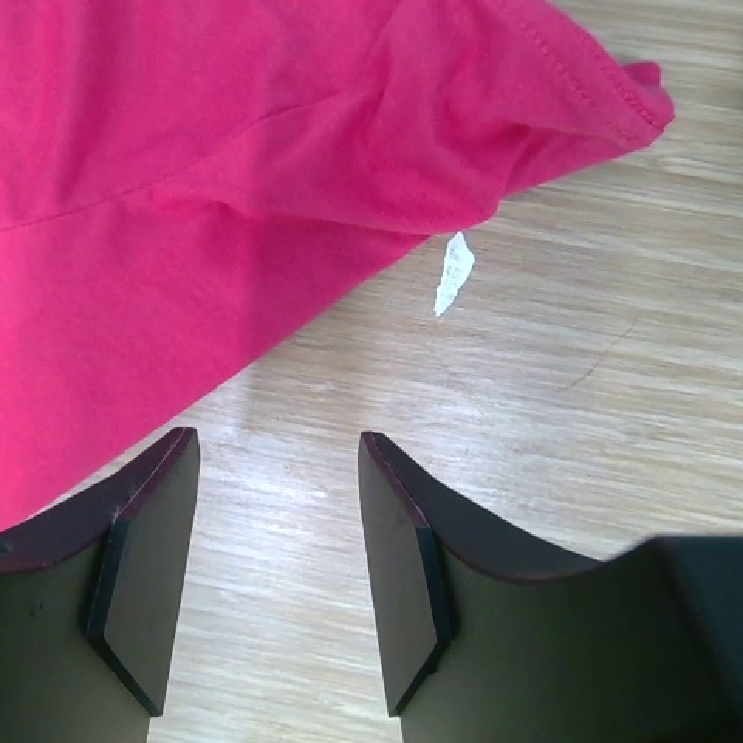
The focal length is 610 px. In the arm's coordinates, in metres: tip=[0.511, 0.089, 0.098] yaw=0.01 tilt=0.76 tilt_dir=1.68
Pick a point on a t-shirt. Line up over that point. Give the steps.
T-shirt: at (64, 209)
Going straight down, the gripper lands at: (298, 395)
Error right in the picture ≈ -0.083 m
Error up in the picture ≈ 0.067 m
Picture right, in the arm's axes = (cos(yaw), sin(yaw)) = (cos(0.01), sin(0.01)) = (1.000, 0.010)
Picture up, in the arm's axes = (-sin(yaw), cos(yaw)) = (-0.010, 1.000)
Move = error right × picture right + error up × picture up = -0.083 × (1.000, 0.010) + 0.067 × (-0.010, 1.000) = (-0.084, 0.066) m
New position = tip + move = (0.511, 0.089) + (-0.084, 0.066) = (0.427, 0.155) m
Distance to move = √((-0.084)² + 0.066²) = 0.107 m
Lined up already (within 0.02 m)? 0.107 ≥ 0.02, so no
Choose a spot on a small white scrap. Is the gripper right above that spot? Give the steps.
Small white scrap: at (460, 259)
Going straight down, the gripper lands at: (298, 395)
Error right in the picture ≈ 0.056 m
Error up in the picture ≈ 0.049 m
Picture right, in the arm's axes = (cos(yaw), sin(yaw)) = (cos(0.01), sin(0.01)) = (1.000, 0.010)
Picture up, in the arm's axes = (-sin(yaw), cos(yaw)) = (-0.010, 1.000)
Move = error right × picture right + error up × picture up = 0.056 × (1.000, 0.010) + 0.049 × (-0.010, 1.000) = (0.056, 0.050) m
New position = tip + move = (0.511, 0.089) + (0.056, 0.050) = (0.567, 0.139) m
Distance to move = √(0.056² + 0.050²) = 0.075 m
Lined up (within 0.02 m)? 0.075 ≥ 0.02, so no
